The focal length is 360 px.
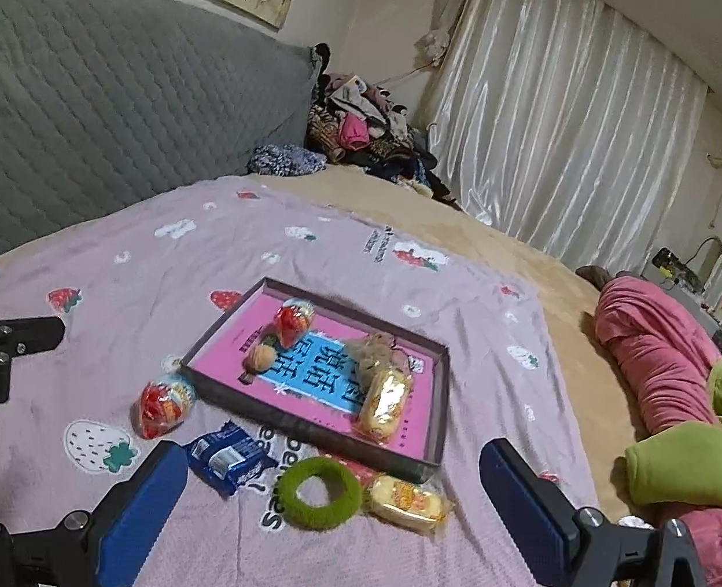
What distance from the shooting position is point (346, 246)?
787 mm

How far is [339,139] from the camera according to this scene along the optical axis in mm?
1718

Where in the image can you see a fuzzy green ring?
(320, 492)

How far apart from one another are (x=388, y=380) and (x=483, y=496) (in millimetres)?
177

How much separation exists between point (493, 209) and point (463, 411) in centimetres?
231.4

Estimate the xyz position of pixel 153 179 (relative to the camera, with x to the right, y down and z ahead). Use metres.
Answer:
(-0.545, -0.325, 0.802)

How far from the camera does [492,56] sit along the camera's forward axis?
2006 mm

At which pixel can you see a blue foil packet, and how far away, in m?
(227, 454), 0.277 m

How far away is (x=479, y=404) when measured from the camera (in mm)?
471

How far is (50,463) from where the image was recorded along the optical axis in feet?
0.656

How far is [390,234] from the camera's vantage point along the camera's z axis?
95.6 centimetres

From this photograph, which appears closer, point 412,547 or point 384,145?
point 412,547

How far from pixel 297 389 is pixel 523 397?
363 millimetres

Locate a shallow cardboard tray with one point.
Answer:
(434, 398)

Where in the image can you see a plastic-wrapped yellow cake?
(408, 503)

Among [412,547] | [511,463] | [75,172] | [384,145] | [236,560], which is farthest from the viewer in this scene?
[384,145]

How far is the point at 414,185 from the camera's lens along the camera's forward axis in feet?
6.383

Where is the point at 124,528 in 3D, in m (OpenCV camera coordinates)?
(-0.055, 0.053, 0.055)

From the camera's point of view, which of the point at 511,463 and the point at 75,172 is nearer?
the point at 511,463

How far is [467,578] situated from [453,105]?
2.683 metres

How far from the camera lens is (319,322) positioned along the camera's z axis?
0.529 metres
